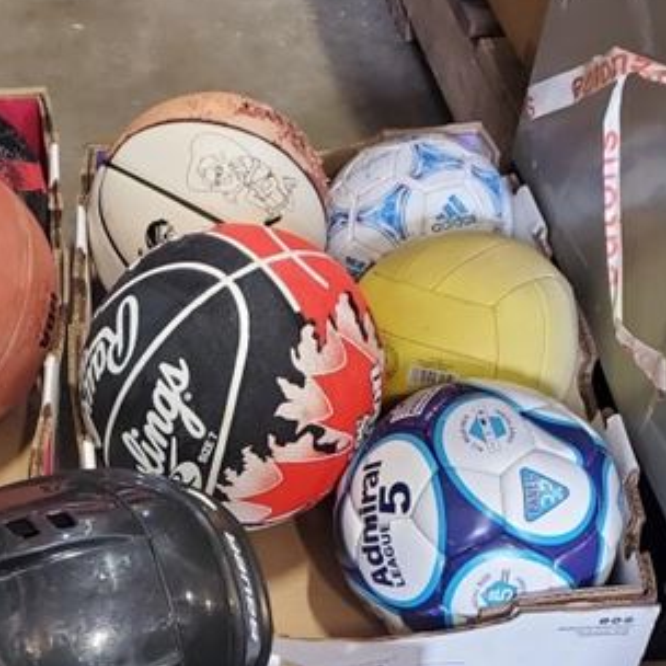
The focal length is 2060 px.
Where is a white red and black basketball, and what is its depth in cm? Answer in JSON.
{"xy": [235, 369], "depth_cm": 158.6}
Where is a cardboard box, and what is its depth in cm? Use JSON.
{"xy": [456, 653], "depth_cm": 166.8}
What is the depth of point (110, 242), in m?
1.82
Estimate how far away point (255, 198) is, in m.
1.77
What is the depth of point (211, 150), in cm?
177.8
